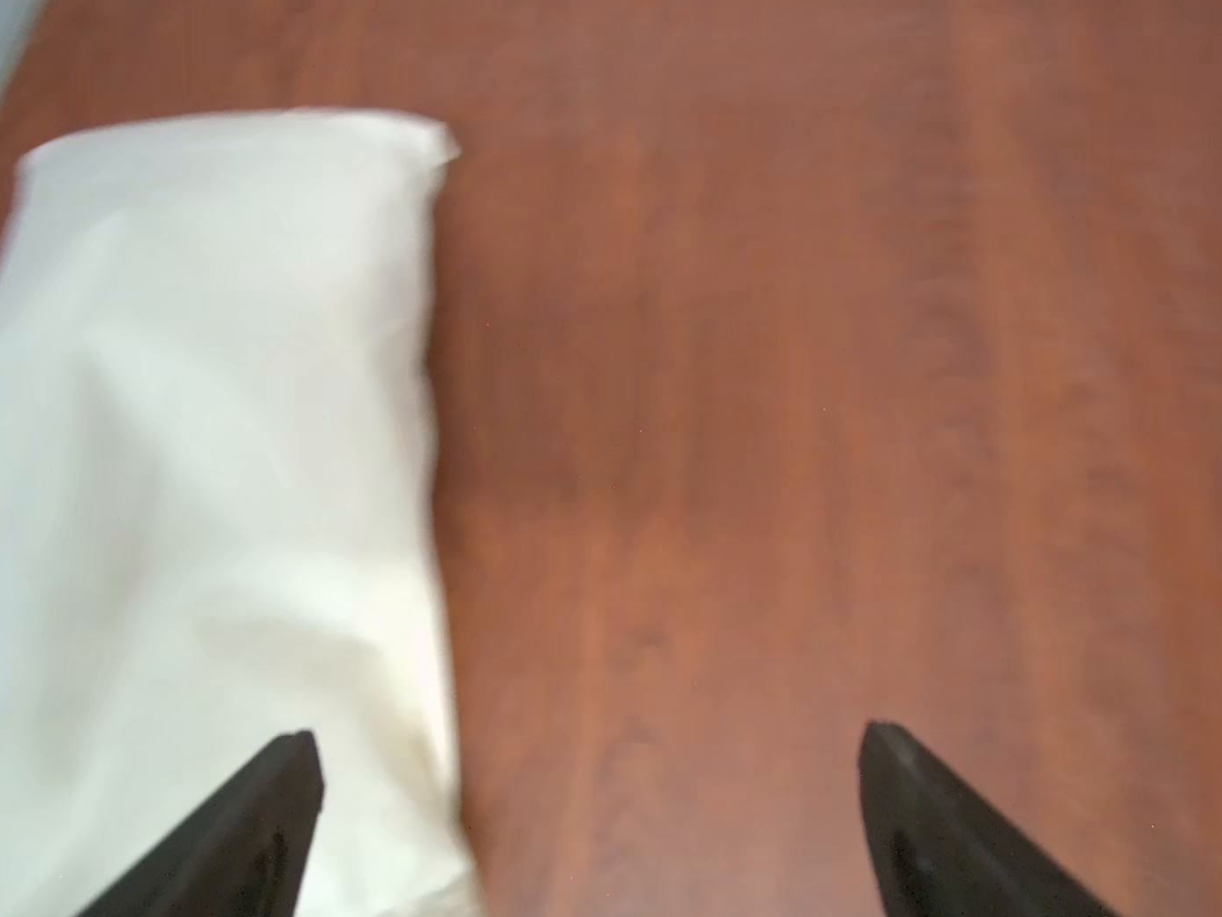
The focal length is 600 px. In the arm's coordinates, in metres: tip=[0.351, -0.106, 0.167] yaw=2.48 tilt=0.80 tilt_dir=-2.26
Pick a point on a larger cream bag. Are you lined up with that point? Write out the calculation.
Larger cream bag: at (173, 589)
Where the gripper would land if lowered vertically: (581, 681)
Error right in the image ≈ -0.139 m
Error up in the image ≈ 0.030 m
Image right, in the arm's axes = (cos(yaw), sin(yaw)) = (cos(2.48), sin(2.48)) = (-0.789, 0.614)
Image up, in the arm's axes = (-sin(yaw), cos(yaw)) = (-0.614, -0.789)
Move = error right × image right + error up × image up = -0.139 × (-0.789, 0.614) + 0.030 × (-0.614, -0.789) = (0.091, -0.109) m
New position = tip + move = (0.351, -0.106) + (0.091, -0.109) = (0.442, -0.215) m
Length of the move = √(0.091² + (-0.109)²) = 0.142 m
Lined up (within 0.02 m)? 0.142 ≥ 0.02, so no
